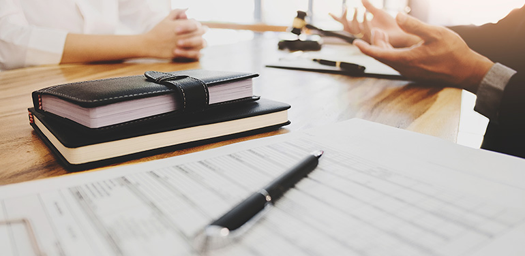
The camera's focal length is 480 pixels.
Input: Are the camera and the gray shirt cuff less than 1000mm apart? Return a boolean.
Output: True
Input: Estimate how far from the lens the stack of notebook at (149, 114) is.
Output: It's 388mm away.
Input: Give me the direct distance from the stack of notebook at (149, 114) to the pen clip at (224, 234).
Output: Estimated: 158mm.
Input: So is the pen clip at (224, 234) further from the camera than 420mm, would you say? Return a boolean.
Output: False
